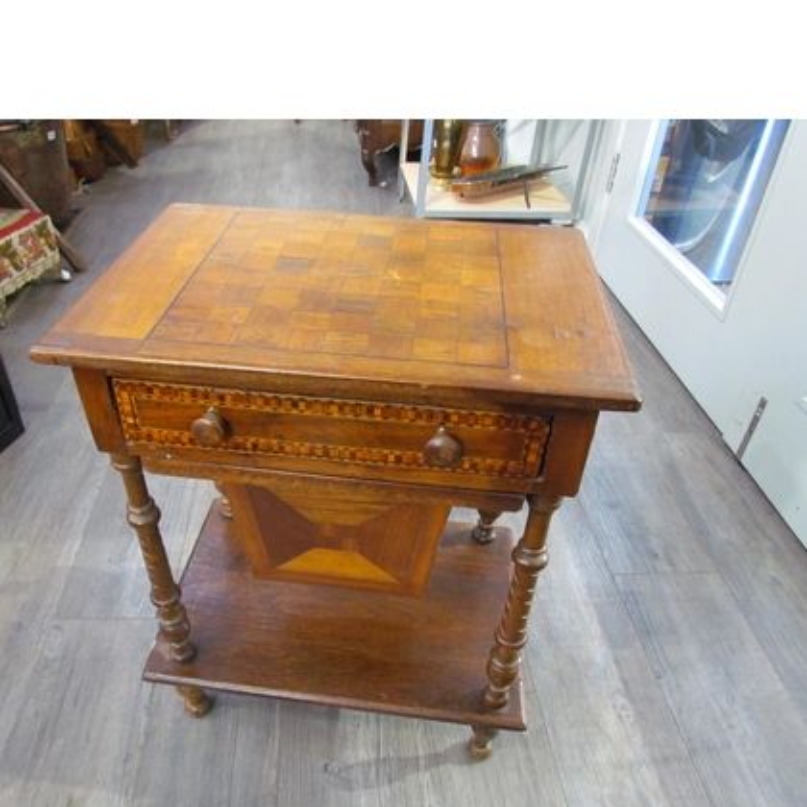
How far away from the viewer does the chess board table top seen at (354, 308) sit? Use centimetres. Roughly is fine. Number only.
103
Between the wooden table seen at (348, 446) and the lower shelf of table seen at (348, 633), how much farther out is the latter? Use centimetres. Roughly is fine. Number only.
36
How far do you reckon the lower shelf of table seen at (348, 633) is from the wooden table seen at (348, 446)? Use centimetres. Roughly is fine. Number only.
44
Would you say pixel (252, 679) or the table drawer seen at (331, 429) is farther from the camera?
pixel (252, 679)
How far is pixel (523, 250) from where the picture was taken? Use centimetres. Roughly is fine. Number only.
114
